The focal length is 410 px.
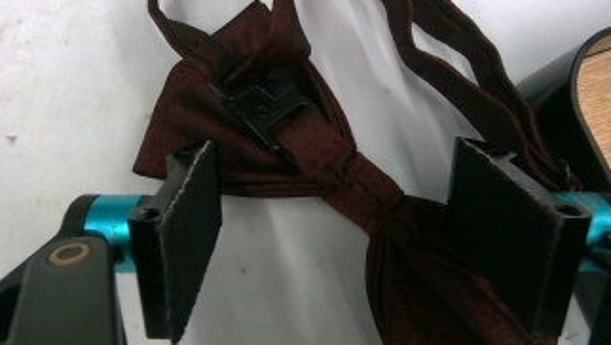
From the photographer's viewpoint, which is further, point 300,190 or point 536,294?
point 300,190

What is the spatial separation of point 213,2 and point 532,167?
100 mm

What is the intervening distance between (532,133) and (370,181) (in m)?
0.045

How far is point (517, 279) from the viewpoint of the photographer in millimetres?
71

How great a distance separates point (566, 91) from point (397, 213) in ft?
0.164

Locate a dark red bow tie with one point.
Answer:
(308, 154)

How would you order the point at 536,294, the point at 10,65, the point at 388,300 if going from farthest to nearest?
the point at 10,65, the point at 388,300, the point at 536,294

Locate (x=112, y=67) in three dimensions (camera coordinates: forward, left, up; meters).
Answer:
(0.117, 0.056, 0.031)

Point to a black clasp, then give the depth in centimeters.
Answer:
[262, 103], 9.4 centimeters

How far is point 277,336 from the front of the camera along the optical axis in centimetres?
11.3

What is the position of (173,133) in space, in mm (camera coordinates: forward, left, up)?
(97, 31, 9)

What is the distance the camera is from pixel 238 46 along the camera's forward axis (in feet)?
0.321

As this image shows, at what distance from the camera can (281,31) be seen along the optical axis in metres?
0.093

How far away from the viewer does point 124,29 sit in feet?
0.388

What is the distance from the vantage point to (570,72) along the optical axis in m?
0.099

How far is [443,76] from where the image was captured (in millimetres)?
119

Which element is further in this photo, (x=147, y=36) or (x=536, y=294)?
(x=147, y=36)

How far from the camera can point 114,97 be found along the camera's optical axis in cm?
11.6

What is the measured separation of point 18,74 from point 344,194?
0.323 ft
